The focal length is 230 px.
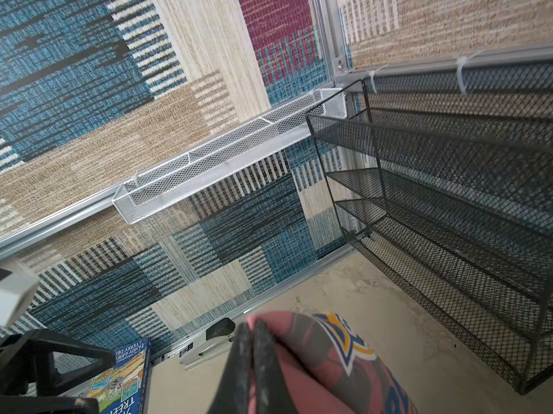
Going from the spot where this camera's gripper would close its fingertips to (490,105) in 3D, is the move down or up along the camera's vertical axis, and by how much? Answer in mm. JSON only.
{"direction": "up", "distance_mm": 157}

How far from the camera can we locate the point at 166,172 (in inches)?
17.22

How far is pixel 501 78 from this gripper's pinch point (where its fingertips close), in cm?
34.5

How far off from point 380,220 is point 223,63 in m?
0.470

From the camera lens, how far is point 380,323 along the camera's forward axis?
48.5 centimetres

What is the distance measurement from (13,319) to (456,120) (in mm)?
513

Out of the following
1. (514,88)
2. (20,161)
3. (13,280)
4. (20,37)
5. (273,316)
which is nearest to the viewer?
(273,316)

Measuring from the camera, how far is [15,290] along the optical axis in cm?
16.5

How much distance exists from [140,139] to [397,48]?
0.468m

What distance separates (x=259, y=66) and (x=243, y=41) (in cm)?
4.9

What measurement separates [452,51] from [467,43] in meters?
0.020

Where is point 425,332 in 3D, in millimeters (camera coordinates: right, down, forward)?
(262, 210, 451)

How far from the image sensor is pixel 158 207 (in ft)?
1.306

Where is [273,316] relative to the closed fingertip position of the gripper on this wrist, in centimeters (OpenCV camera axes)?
(1.0, -0.3, 1.2)

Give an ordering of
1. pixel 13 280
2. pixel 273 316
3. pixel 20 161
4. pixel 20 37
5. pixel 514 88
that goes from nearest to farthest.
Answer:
1. pixel 273 316
2. pixel 13 280
3. pixel 514 88
4. pixel 20 37
5. pixel 20 161

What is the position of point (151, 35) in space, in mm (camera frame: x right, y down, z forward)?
(-217, -277, 377)

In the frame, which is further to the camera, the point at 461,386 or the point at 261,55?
the point at 261,55

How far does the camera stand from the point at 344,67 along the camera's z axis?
491mm

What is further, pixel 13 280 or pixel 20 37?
pixel 20 37

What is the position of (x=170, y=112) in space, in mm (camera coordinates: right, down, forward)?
(-209, -172, 432)

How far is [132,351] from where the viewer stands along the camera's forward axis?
1.883 feet

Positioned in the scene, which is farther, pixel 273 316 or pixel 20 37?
pixel 20 37

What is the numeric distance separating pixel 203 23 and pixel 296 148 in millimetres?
297

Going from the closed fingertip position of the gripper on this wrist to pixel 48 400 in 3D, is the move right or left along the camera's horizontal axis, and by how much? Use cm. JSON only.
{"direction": "left", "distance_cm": 17.1}

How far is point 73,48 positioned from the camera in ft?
1.128

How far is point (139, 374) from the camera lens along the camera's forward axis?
52.2 centimetres

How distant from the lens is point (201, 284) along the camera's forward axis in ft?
1.992
